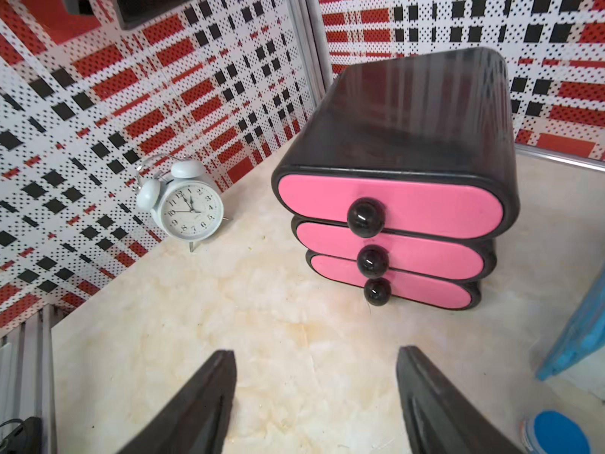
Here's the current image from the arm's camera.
Between the alarm clock located at (186, 208) and the glossy top knob located at (365, 216), the lens is nearest to the glossy top knob.
Between the surface at (94, 269) and the surface at (290, 59), the object deeper in the scene is the surface at (290, 59).
Between the glossy top knob located at (365, 216) and the alarm clock located at (186, 208), the distance is 13.6 in.
From the camera's viewpoint, the farther of the surface at (571, 202) and the surface at (97, 109) is the surface at (97, 109).
Of the surface at (555, 204) and the surface at (329, 76), the more distant from the viewpoint is the surface at (329, 76).
In camera coordinates, the surface at (225, 162) has a depth of 24.5 in.
The distance from the surface at (225, 162) to the surface at (555, 204) is 24.1 in.
